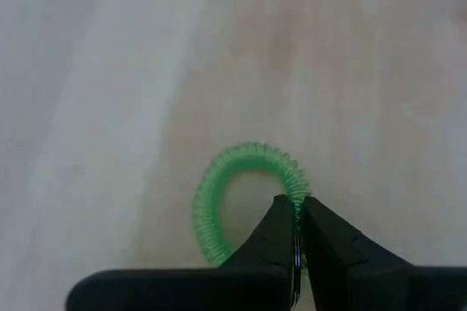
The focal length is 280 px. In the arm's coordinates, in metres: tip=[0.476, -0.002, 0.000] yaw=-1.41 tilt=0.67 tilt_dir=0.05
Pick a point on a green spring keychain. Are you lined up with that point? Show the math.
Green spring keychain: at (216, 190)
Spot straight below the gripper: (294, 207)
Error right in the image ≈ -0.031 m
Error up in the image ≈ 0.007 m
Image right, in the arm's axes = (cos(yaw), sin(yaw)) = (cos(-1.41), sin(-1.41)) = (0.160, -0.987)
Image up, in the arm's axes = (-sin(yaw), cos(yaw)) = (0.987, 0.160)
Move = error right · image right + error up · image up = -0.031 · (0.160, -0.987) + 0.007 · (0.987, 0.160) = (0.002, 0.032) m
Target = tip + move = (0.476, -0.002) + (0.002, 0.032) = (0.478, 0.030) m
Distance to move = √(0.002² + 0.032²) = 0.032 m
Lined up (within 0.02 m)? 0.032 ≥ 0.02, so no
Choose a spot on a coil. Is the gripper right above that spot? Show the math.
Coil: at (294, 192)
Spot straight below the gripper: (294, 207)
Error right in the image ≈ 0.000 m
Error up in the image ≈ 0.006 m
Image right, in the arm's axes = (cos(yaw), sin(yaw)) = (cos(-1.41), sin(-1.41)) = (0.160, -0.987)
Image up, in the arm's axes = (-sin(yaw), cos(yaw)) = (0.987, 0.160)
Move = error right · image right + error up · image up = 0.000 · (0.160, -0.987) + 0.006 · (0.987, 0.160) = (0.006, 0.001) m
Target = tip + move = (0.476, -0.002) + (0.006, 0.001) = (0.482, -0.001) m
Distance to move = √(0.006² + 0.001²) = 0.006 m
Lined up (within 0.02 m)? 0.006 < 0.02, so yes
